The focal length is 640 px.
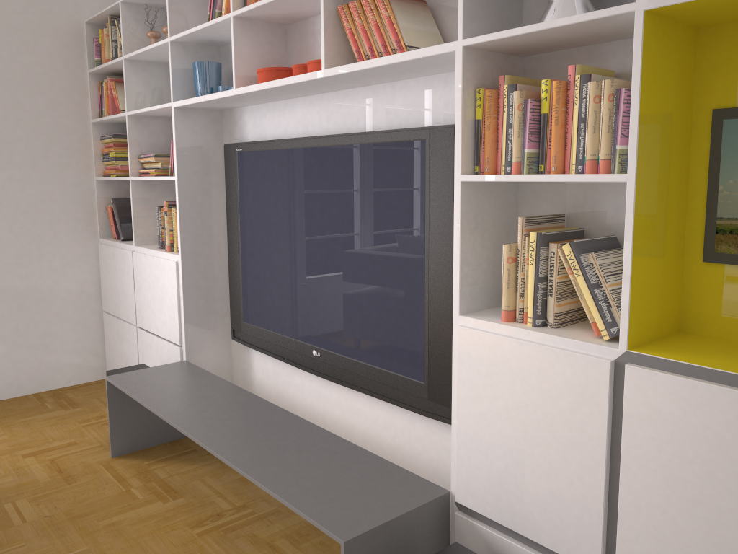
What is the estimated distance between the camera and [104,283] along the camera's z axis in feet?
14.6

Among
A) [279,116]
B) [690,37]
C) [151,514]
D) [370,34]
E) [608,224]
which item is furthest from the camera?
[279,116]

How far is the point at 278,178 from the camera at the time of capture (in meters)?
3.03

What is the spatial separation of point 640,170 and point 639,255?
20cm

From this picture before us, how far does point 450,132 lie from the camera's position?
2.18 m

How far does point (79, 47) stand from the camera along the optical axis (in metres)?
4.29

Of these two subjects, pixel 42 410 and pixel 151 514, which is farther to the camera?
pixel 42 410

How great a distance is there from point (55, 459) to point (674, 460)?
302 cm

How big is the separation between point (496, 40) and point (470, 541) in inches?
59.0

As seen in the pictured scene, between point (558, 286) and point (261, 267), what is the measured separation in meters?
1.80

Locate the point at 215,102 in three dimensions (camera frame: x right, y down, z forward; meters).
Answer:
(-0.76, -0.79, 3.16)

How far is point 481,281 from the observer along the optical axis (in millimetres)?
2013

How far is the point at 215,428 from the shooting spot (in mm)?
2591

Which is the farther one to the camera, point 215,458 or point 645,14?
point 215,458

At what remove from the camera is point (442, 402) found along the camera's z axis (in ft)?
7.66

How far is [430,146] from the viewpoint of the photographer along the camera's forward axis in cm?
226

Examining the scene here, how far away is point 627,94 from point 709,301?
59 cm

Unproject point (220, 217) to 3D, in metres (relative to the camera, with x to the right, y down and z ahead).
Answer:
(-0.83, -0.26, 3.60)

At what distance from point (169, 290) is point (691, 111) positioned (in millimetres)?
2812

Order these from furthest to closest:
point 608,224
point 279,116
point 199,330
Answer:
point 199,330
point 279,116
point 608,224

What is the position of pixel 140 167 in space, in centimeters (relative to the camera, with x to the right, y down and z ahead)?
(-141, -59, 396)

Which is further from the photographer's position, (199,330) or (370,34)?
(199,330)

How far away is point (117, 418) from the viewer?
3314 mm
